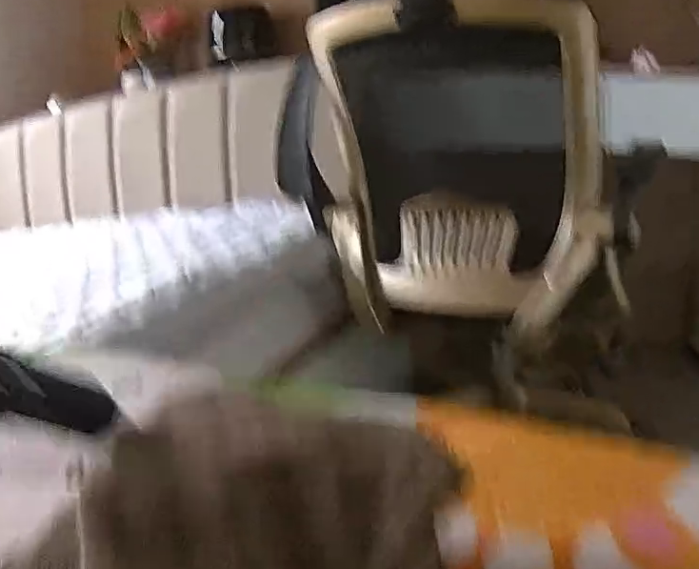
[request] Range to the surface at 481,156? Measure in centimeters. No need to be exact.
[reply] About 113 cm
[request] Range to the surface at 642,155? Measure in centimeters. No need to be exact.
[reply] About 106 cm
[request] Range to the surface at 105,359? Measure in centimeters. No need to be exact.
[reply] About 63 cm
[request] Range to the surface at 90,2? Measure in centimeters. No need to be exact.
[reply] About 231 cm
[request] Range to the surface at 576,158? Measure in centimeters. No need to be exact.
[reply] About 104 cm
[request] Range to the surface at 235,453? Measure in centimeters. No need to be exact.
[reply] About 28 cm
